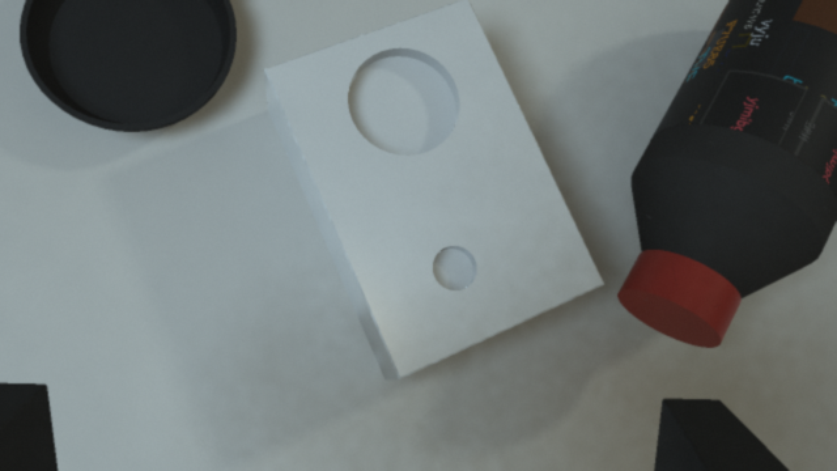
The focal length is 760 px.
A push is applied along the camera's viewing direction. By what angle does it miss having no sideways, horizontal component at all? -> 14°
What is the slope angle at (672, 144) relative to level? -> 67°
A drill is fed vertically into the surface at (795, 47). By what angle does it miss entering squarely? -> 27°
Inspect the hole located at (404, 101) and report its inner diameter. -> 1.2 inches
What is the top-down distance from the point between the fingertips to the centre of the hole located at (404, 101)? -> 3.4 inches
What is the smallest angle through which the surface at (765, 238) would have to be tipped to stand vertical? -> 55°
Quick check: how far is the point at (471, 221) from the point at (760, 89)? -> 3.3 inches
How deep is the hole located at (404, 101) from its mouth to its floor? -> 0.2 inches
